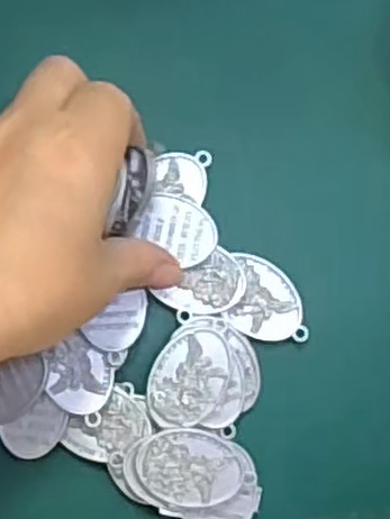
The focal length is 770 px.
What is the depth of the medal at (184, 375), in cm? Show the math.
Edges: (189, 325), (189, 428)
Actual span ≈ 4.0 cm
Span in the image = 428 - 325 = 103 px
Distance = focal length * actual span / span in the image = 770 * 4.0 / 103 = 29.9 cm
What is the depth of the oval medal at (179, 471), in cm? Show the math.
Edges: (130, 470), (244, 470)
Actual span ≈ 4.4 cm
Span in the image = 244 - 130 = 114 px
Distance = focal length * actual span / span in the image = 770 * 4.4 / 114 = 29.7 cm
